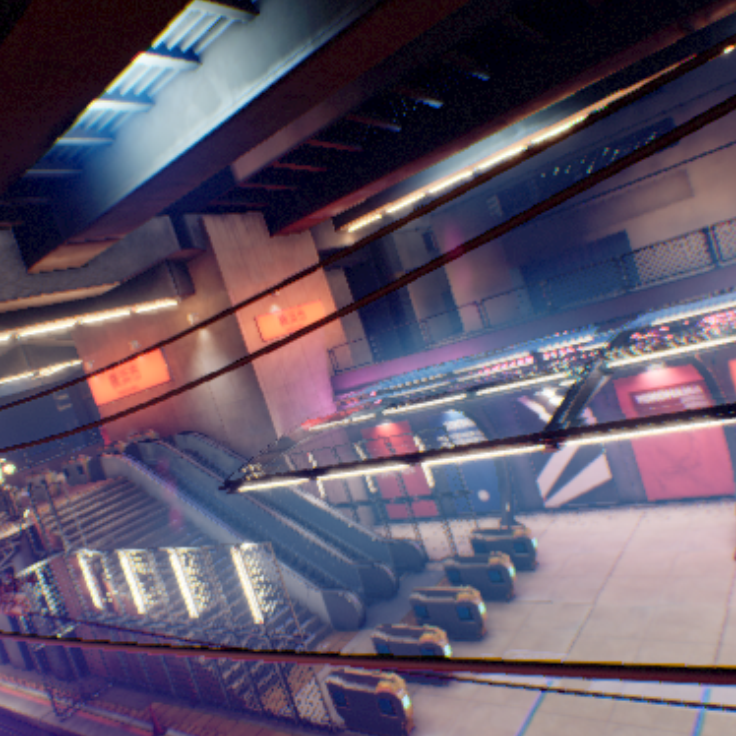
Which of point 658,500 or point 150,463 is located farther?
point 150,463

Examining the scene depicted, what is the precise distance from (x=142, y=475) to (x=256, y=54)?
16.7 m

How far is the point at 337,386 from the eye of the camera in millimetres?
28591

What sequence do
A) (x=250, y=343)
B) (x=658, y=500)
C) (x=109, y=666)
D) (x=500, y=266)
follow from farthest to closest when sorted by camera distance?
(x=500, y=266), (x=250, y=343), (x=658, y=500), (x=109, y=666)

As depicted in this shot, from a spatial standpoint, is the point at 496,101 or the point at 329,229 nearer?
the point at 496,101

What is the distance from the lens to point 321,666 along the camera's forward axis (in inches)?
696

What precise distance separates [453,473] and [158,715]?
1422 centimetres

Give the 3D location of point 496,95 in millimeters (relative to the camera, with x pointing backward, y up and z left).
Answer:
(-21352, 8682, -3947)

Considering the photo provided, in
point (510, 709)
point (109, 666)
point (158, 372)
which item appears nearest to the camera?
point (510, 709)

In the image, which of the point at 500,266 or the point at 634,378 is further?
the point at 500,266

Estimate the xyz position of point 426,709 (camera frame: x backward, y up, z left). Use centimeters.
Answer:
(-1450, -796, -127)

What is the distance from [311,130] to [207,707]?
1825 centimetres

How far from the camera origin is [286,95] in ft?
43.1

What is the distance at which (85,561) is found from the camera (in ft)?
62.9

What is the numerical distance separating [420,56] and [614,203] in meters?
25.7

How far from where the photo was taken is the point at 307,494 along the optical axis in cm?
2497

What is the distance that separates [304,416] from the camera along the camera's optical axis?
88.2ft

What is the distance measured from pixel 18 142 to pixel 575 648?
1607 centimetres

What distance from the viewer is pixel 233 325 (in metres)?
25.3

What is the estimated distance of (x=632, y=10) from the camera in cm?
1896

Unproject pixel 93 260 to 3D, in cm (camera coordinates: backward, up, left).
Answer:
(-2078, 364, 949)

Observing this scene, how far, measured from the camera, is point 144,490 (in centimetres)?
2375

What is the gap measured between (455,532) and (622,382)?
8422mm
